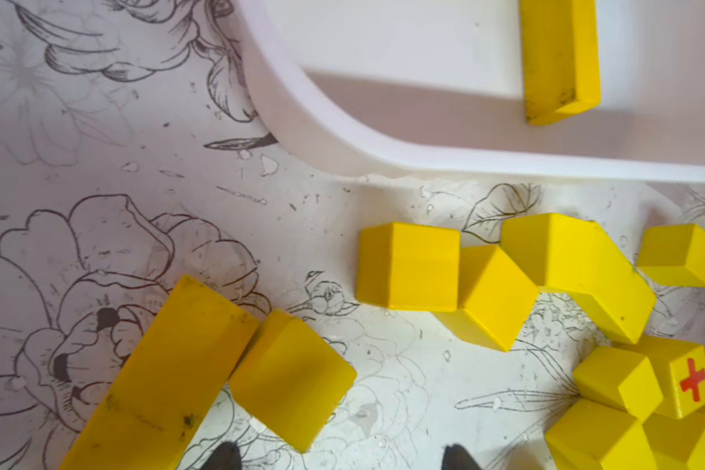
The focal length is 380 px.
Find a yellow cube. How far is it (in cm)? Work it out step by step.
Position in the image: (497, 292)
Edge pixels: (470, 342), (507, 255)
Size in pixels = sqrt((507 - 470)^2 + (342 - 255)^2) = 95 px
Real size: about 3.7 cm
Depth = focal length * real size / size in pixels = 380 * 3.7 / 95 = 14.8 cm
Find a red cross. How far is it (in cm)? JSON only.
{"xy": [691, 385], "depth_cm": 19.2}
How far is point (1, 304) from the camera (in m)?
0.12
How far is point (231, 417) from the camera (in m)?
0.14
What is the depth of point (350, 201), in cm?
16.3
